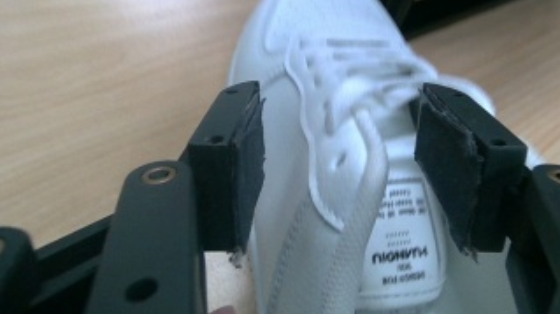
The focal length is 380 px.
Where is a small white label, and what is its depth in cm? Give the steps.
Pixel: (402, 267)
Edges: (401, 181), (401, 306)
Apparent size = 306 - 181 = 125 px
Actual size: about 4.0 cm
Depth = focal length * actual size / apparent size = 380 * 4.0 / 125 = 12.2 cm
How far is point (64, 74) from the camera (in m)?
0.215
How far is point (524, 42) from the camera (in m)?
0.322
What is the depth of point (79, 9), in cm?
24.4
